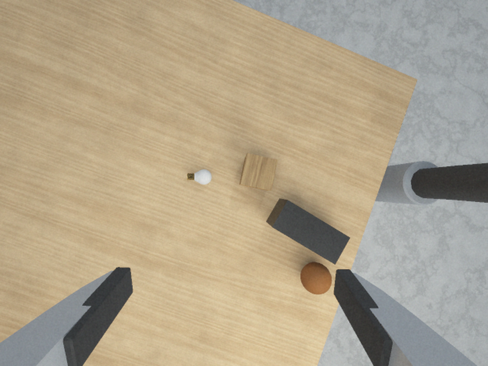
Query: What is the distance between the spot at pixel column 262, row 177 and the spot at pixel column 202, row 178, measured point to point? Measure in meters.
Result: 0.111
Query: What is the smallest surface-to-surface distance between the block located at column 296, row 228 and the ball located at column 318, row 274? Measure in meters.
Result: 0.013
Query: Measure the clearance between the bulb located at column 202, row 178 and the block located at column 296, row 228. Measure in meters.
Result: 0.135
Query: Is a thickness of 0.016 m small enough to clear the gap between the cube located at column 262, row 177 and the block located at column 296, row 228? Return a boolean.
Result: true
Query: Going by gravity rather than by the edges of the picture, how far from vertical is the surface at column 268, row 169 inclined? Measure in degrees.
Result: 90
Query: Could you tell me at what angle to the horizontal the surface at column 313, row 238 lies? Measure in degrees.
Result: 0
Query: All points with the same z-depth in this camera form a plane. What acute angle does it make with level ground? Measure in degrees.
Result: 4
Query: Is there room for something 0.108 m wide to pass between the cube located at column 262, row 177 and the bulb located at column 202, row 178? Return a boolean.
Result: false
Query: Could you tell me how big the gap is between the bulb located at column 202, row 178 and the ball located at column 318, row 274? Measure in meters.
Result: 0.242
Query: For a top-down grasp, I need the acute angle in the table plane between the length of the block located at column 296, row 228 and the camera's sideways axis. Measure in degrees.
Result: 31
